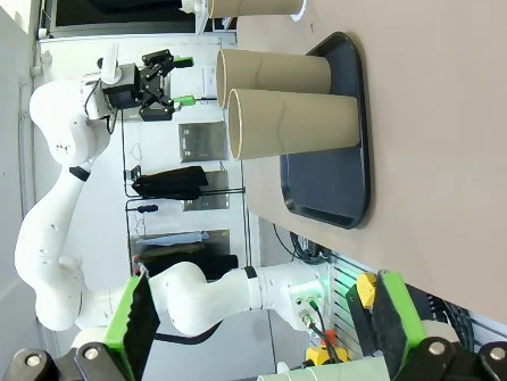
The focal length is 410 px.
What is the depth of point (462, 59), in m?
0.316
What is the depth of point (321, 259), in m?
0.982
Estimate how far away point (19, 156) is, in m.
3.622
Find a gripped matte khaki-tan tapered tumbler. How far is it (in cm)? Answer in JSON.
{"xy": [272, 123], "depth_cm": 45.7}
